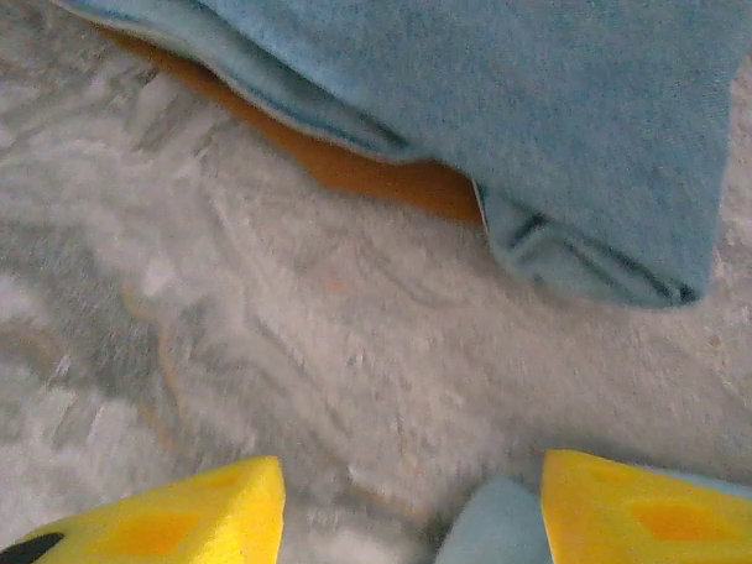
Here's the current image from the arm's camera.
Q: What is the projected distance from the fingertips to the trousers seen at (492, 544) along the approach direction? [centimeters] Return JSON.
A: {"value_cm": 6.1}
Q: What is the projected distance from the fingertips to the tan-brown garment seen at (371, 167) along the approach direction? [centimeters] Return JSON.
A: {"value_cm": 10.9}
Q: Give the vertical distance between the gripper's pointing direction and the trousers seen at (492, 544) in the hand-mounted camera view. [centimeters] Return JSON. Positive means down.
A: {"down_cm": 9.8}
